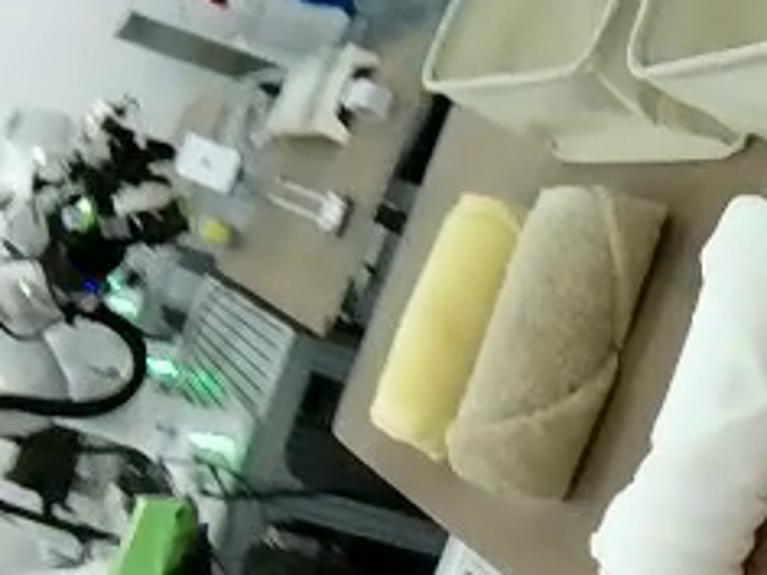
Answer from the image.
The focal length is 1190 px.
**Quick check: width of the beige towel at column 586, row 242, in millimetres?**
Somewhere near 87 mm.

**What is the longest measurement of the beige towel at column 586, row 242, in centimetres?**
I'd guess 20.3 cm.

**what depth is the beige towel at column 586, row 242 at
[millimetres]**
761 mm.

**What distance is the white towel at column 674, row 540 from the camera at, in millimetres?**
Around 567 mm.

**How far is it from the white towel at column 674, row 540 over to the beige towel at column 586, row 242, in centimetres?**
About 24.3 cm.

